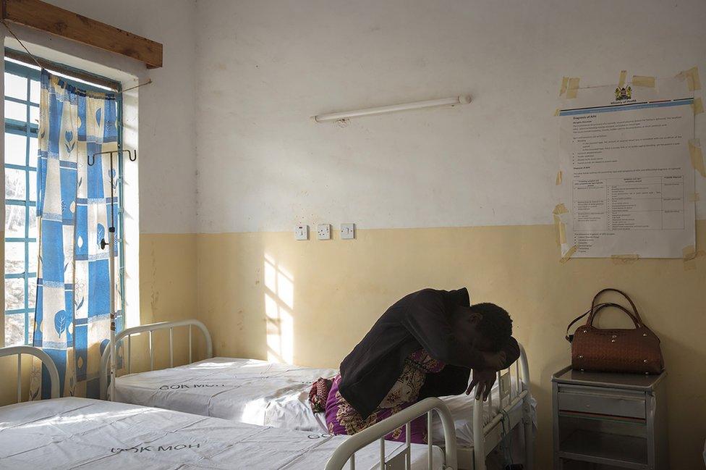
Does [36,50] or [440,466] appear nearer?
[440,466]

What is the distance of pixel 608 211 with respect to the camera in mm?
3453

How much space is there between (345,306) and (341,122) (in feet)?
4.21

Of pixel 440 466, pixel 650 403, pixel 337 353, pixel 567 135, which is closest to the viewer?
pixel 440 466

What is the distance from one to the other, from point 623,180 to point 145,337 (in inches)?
131

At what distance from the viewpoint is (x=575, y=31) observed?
3529 millimetres

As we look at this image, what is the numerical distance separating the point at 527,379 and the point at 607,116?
5.14ft

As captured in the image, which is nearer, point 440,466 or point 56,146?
point 440,466

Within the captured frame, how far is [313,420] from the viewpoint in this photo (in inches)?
119

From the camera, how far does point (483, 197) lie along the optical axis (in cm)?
378

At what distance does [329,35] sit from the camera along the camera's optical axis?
4254 mm

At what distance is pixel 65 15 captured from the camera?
11.8ft

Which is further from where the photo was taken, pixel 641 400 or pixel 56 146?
pixel 56 146

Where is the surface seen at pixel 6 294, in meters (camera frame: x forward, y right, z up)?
(3.55, -2.04, -0.35)

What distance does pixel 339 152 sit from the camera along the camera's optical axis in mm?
4230

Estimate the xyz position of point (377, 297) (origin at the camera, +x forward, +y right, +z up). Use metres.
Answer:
(4.09, 0.17, -0.42)

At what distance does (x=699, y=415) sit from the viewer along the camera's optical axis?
10.7 feet

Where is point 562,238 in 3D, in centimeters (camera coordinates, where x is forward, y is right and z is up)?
(356, 123, -2)

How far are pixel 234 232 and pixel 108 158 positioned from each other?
3.42 ft

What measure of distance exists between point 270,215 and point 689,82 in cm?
280

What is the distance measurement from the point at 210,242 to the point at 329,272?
108 cm

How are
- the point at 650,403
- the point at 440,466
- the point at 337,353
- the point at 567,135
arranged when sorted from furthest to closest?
the point at 337,353 > the point at 567,135 > the point at 650,403 > the point at 440,466

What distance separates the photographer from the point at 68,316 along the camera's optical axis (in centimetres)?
374
